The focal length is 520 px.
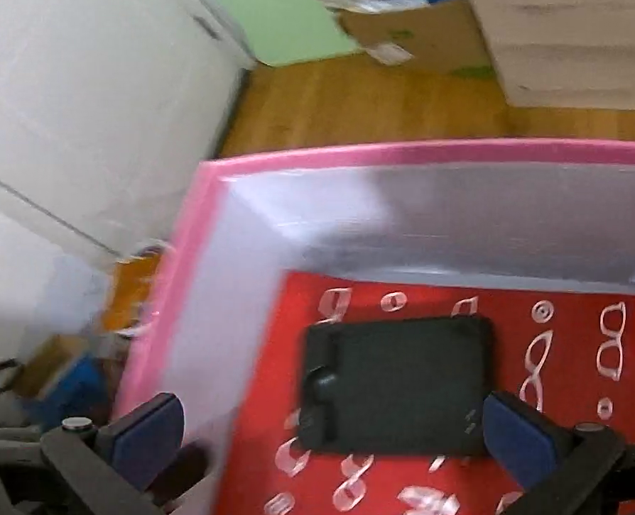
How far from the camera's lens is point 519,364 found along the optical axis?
0.214 m

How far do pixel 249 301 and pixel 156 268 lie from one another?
0.905m

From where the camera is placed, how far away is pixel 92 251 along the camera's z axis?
1.249 m

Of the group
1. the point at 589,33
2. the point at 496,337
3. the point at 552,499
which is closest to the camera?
the point at 552,499

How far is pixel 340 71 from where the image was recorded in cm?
147.6

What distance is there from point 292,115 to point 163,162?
0.393m

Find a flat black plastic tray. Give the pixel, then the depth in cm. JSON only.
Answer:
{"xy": [395, 382], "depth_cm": 23.1}

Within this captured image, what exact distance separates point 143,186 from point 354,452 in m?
1.275

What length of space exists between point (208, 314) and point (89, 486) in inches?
6.61

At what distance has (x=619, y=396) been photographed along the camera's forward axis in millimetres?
188

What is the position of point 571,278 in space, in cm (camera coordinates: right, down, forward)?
(11.7, 0.9, 22.5)

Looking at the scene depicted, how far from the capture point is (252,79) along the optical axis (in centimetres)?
168.8

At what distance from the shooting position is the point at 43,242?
1.129 meters

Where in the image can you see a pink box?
(448, 155)

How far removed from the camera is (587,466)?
2.88 inches

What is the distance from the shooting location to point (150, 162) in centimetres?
139.1

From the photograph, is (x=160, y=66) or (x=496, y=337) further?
(x=160, y=66)

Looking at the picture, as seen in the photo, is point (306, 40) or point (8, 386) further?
point (306, 40)

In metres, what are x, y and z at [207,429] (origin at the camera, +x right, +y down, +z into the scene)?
(-0.052, 0.079, 0.233)
